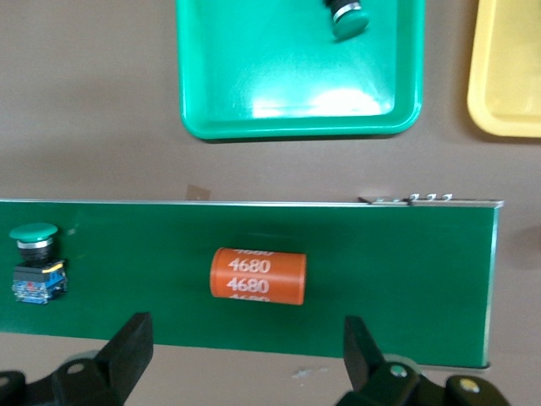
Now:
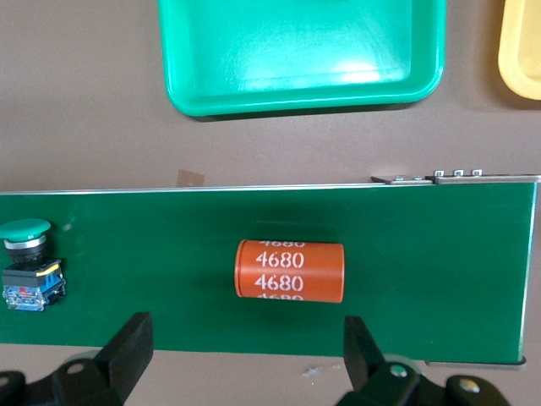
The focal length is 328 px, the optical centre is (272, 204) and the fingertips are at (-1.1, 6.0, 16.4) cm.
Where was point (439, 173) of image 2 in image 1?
[414, 196]
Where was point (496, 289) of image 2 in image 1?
[462, 300]
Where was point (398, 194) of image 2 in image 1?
[376, 214]
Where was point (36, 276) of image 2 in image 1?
[42, 272]
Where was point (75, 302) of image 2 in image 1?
[75, 298]
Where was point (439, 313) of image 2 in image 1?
[410, 319]
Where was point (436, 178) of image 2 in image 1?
[411, 201]
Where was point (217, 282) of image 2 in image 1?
[200, 285]
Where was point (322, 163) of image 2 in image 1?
[315, 183]
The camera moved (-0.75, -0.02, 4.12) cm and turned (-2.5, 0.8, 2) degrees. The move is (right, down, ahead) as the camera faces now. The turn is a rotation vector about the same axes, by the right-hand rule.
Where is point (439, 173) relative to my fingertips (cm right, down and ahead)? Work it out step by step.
Same point in image 1: (414, 196)
Lens distortion: small
With the camera's turn undone = (414, 196) rotated by (2.5, -0.8, -2) degrees = (408, 177)
Parallax in x = 408 - 439 = -31 px
Pixels from centre = 408 - 272 = 136 px
Depth = (focal length * move right - pixels from centre * move ahead) / parallax = (328 * (-0.75) - 136 * 4.12) / (-31) = (-246 - 560.32) / (-31) = -806.32 / (-31) = 26.0 cm
Right of the camera ≈ 13.4 cm
Down from the camera ≈ -2.4 cm
Offset = (right, down, depth) - fingertips = (13.4, -2.4, 26.0) - (-1.1, 6.0, 16.4) = (14.5, -8.4, 9.6) cm
If I closed now, would that point be between the fingertips? no
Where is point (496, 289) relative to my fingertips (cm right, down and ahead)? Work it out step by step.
Same point in image 1: (462, 300)
Lens distortion: small
With the camera's turn undone = (462, 300) rotated by (2.5, -0.8, -2) degrees = (457, 278)
Parallax in x = 457 - 496 = -39 px
Pixels from centre = 457 - 272 = 185 px
Depth = (focal length * move right - pixels from centre * move ahead) / parallax = (328 * (-0.75) - 185 * 4.12) / (-39) = (-246 - 762.2) / (-39) = -1008.2 / (-39) = 25.9 cm
Right of the camera ≈ 17.9 cm
Down from the camera ≈ 6.8 cm
Offset = (right, down, depth) - fingertips = (17.9, 6.8, 25.9) - (-1.1, 6.0, 16.4) = (19.0, 0.8, 9.5) cm
If I closed now, would that point be between the fingertips? no
